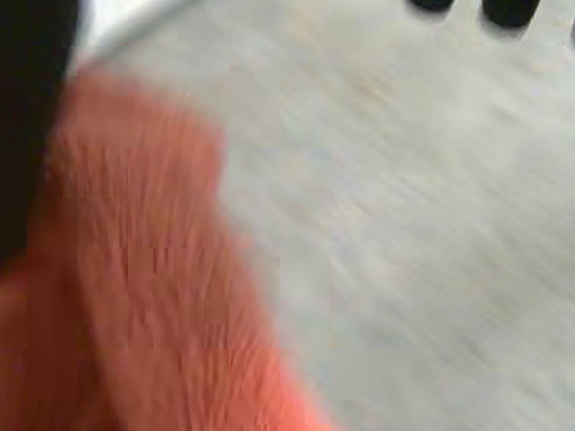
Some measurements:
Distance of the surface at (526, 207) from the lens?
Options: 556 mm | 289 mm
556 mm
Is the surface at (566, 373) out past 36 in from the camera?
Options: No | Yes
No
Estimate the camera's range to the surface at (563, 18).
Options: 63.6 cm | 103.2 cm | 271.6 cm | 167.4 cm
63.6 cm
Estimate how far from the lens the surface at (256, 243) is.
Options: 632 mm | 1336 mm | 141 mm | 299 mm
632 mm
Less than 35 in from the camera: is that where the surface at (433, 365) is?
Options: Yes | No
Yes
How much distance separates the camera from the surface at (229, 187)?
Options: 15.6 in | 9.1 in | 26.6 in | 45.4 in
26.6 in
